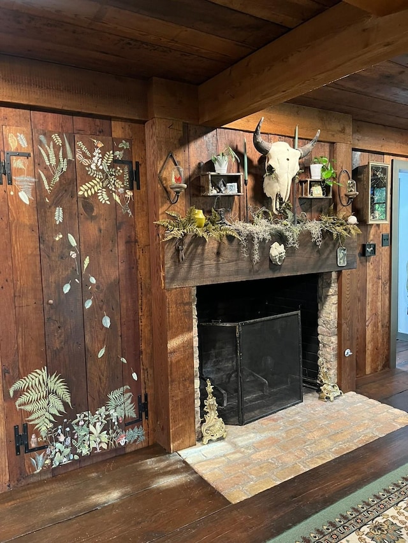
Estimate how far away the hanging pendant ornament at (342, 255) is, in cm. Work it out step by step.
Edge pixels: (341, 246), (341, 267)
Real size ≈ 17.2 cm
Apparent size = 267 - 246 = 21 px
Focal length ≈ 400 px
Distance = focal length * real size / apparent size = 400 * 17.2 / 21 = 327.6 cm
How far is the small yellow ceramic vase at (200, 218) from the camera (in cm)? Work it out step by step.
Edge pixels: (198, 209), (201, 228)
Real size ≈ 11.6 cm
Apparent size = sqrt((201 - 198)^2 + (228 - 209)^2) = 19 px
Distance = focal length * real size / apparent size = 400 * 11.6 / 19 = 244.2 cm
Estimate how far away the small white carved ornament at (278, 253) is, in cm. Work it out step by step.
Edge pixels: (277, 242), (277, 265)
Real size ≈ 16.2 cm
Apparent size = 265 - 242 = 23 px
Distance = focal length * real size / apparent size = 400 * 16.2 / 23 = 281.7 cm
